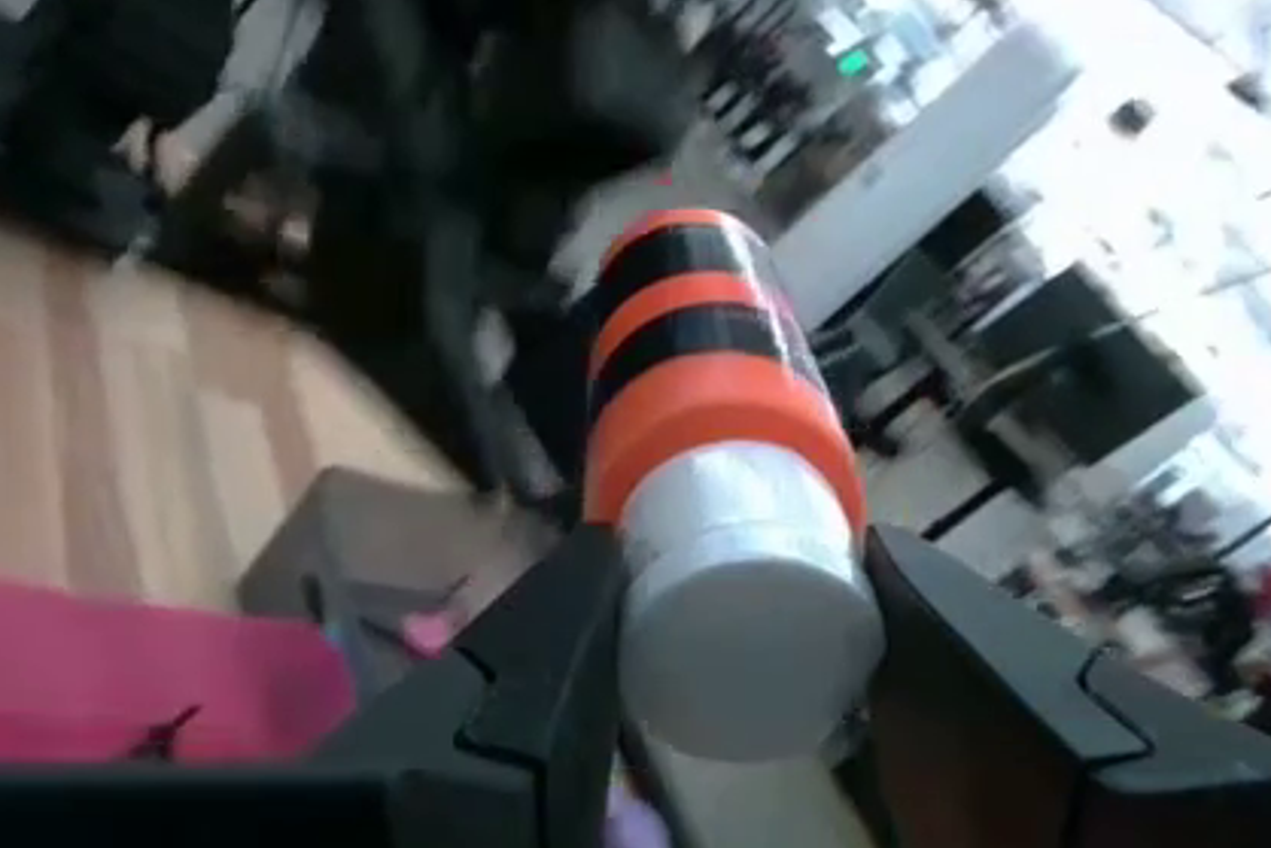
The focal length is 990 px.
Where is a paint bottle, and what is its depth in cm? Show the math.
Pixel: (725, 487)
Opposite edges: (585, 513), (852, 457)
Apparent span = √((852 − 585)² + (513 − 457)²) = 273 px
Physical span ≈ 3.1 cm
Distance = focal length × physical span ÷ apparent span = 990 × 3.1 ÷ 273 = 11.2 cm
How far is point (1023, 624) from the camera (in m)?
0.079
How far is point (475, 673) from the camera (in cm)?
7.1
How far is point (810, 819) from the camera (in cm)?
273.3
